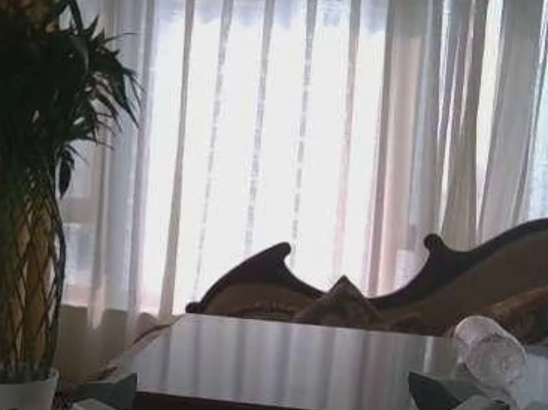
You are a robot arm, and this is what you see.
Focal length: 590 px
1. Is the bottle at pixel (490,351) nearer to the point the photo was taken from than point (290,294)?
Yes.
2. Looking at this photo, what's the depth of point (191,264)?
2.77 m.
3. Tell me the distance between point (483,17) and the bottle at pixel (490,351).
2.44 m.
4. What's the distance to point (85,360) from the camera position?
2.78 m.
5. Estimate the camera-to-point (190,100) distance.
2.80 m.
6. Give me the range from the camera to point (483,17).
2.79 m.
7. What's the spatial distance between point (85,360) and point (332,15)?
2.01 m.
